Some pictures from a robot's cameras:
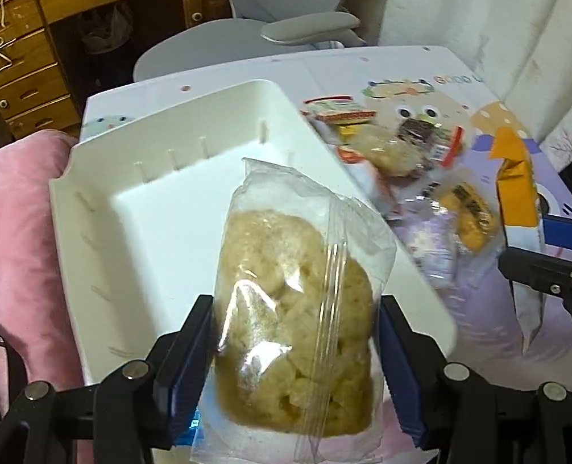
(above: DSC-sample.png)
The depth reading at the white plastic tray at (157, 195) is 36.9 centimetres.
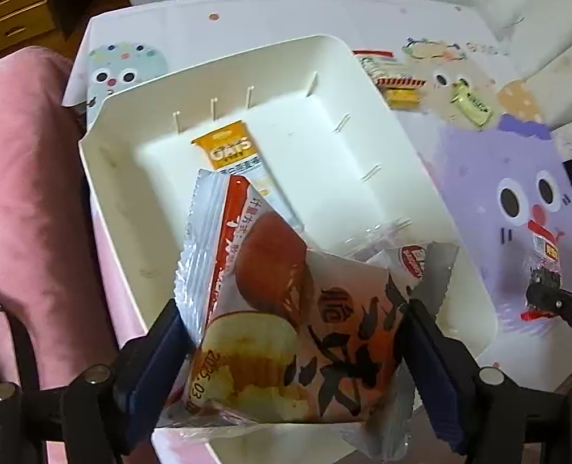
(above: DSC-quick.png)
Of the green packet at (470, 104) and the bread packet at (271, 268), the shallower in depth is the bread packet.
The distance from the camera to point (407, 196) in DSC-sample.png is 34.8 centimetres.
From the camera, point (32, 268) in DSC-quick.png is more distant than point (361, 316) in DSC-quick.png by 28.3 centimetres.
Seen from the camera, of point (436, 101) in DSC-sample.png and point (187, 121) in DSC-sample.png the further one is point (436, 101) in DSC-sample.png.
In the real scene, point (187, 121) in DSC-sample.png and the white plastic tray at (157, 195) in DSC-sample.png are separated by 8.9 centimetres, point to point.
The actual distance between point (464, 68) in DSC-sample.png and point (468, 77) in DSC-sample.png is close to 2.9 centimetres.
